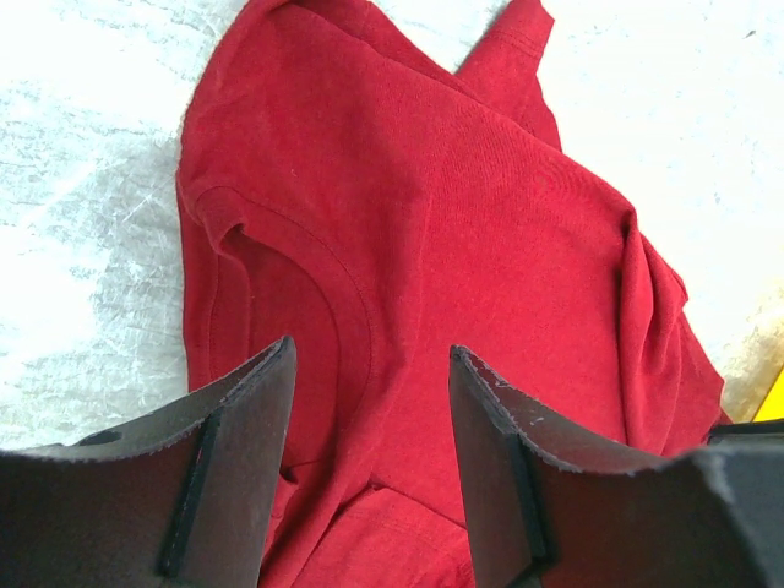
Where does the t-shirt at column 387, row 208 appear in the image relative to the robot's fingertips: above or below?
above

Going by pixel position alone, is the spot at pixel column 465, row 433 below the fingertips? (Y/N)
Y

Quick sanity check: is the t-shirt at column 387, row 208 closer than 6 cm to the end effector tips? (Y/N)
N

